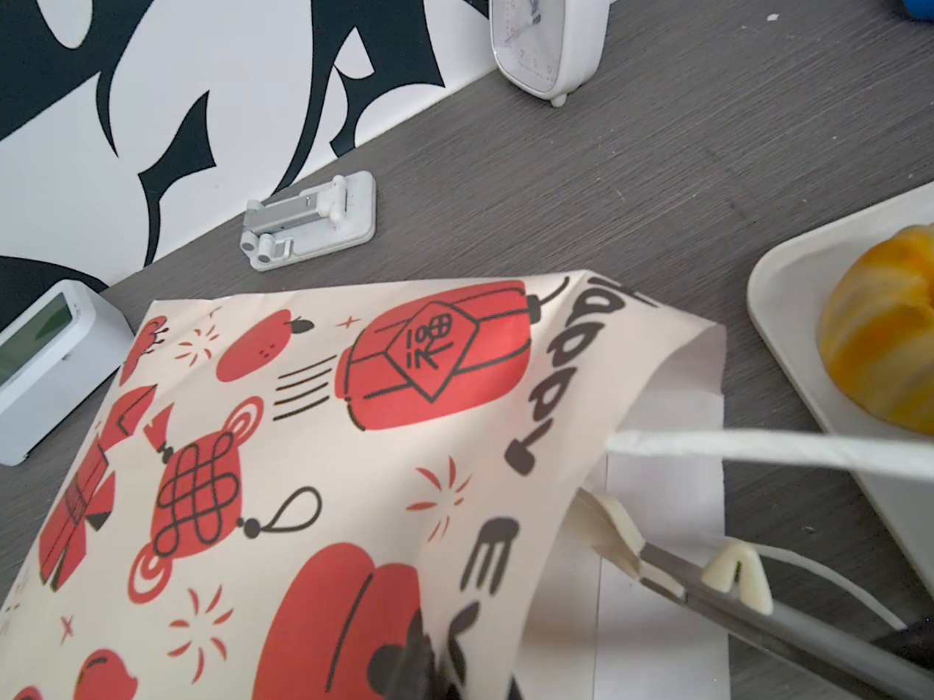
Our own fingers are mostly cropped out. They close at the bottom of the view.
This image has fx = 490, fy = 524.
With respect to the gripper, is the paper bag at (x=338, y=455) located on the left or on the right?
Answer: Left
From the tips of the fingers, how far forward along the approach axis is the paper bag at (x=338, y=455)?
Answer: 6.5 cm
